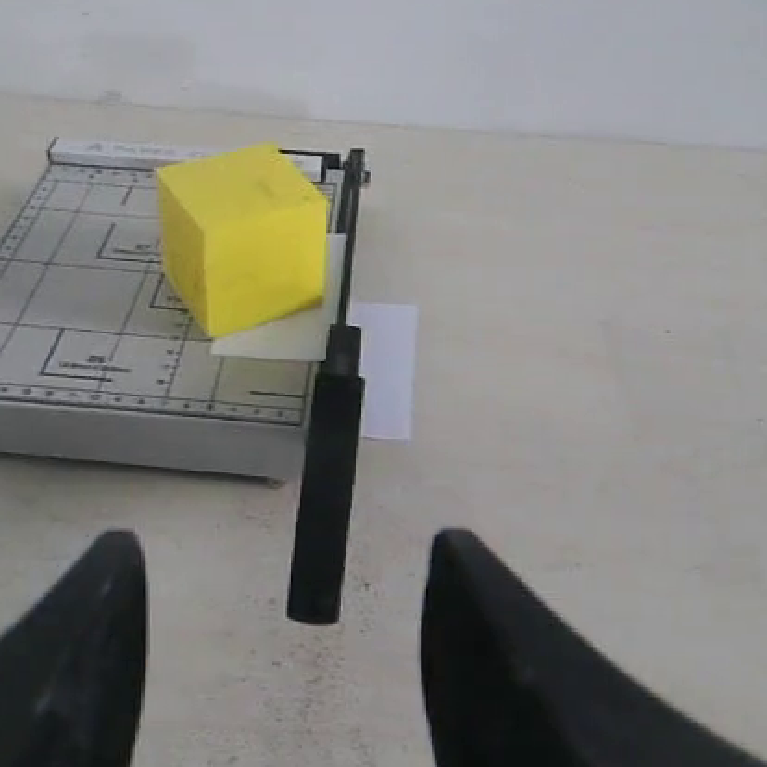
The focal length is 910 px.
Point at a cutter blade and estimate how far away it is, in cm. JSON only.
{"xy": [328, 473], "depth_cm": 32.5}
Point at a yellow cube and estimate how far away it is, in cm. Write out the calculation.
Pixel: (243, 234)
Edge pixels: (228, 152), (265, 323)
Size in pixels = sqrt((265 - 228)**2 + (323 - 152)**2) = 175 px
Actual size ~ 8.3 cm
Depth = focal length * actual size / size in pixels = 910 * 8.3 / 175 = 43.2 cm
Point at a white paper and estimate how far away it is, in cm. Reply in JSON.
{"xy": [389, 373], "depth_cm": 46.6}
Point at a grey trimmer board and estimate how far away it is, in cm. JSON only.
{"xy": [76, 325], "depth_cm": 43.2}
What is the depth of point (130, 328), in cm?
43.0
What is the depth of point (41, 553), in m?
0.38
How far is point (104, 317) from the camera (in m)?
0.44
